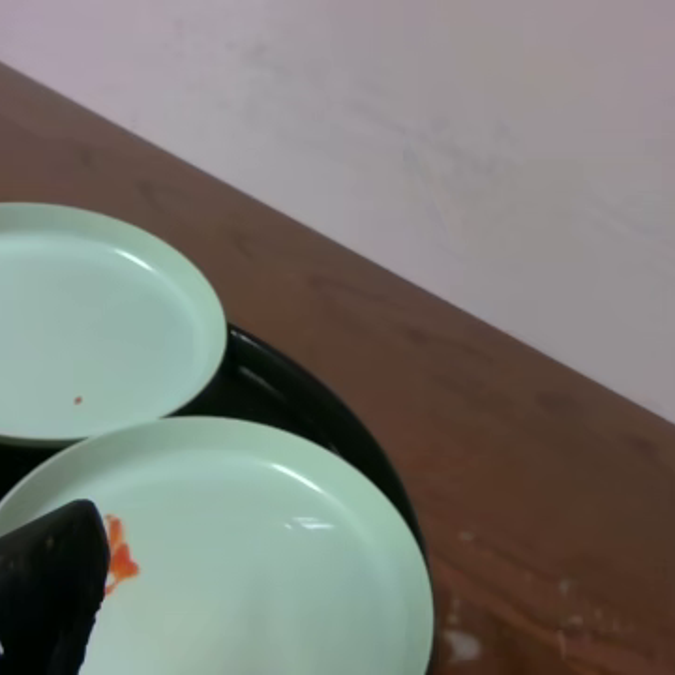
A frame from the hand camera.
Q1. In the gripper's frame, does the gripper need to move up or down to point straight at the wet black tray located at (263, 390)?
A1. Down

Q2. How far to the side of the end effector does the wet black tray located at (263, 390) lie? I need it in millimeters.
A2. 89 mm left

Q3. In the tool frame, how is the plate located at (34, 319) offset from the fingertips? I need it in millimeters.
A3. 209 mm left, 64 mm down, 244 mm forward

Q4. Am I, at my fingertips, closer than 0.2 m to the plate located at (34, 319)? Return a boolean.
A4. False

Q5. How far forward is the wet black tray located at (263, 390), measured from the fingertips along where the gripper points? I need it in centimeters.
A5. About 27.0 cm

